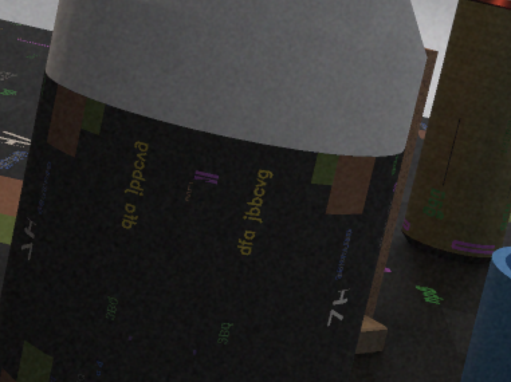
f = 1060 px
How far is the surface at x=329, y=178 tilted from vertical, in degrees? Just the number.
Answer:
0
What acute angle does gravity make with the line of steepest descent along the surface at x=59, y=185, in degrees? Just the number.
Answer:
0
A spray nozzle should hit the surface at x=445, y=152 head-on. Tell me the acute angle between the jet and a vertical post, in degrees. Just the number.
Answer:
90
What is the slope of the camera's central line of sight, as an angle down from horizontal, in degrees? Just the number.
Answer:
12
